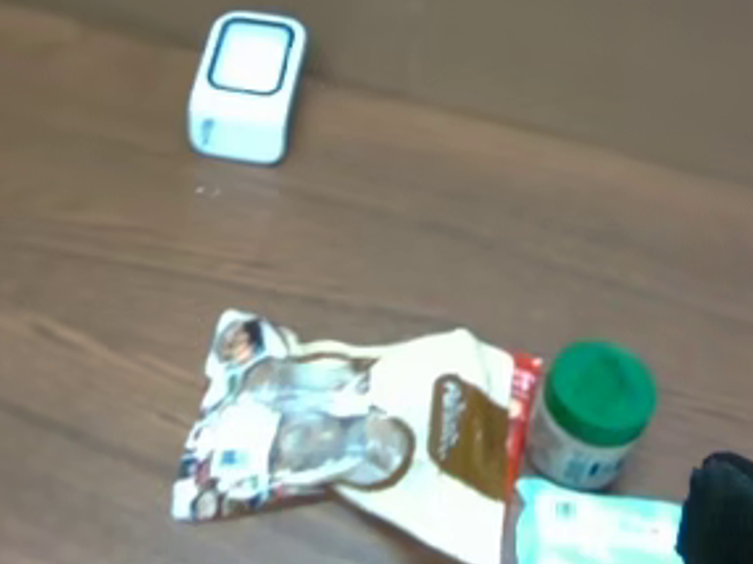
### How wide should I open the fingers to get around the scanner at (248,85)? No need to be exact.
4 inches

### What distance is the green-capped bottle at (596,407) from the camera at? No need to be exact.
20 inches

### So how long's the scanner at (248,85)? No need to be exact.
6 inches

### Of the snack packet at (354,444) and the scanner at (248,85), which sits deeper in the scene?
the scanner

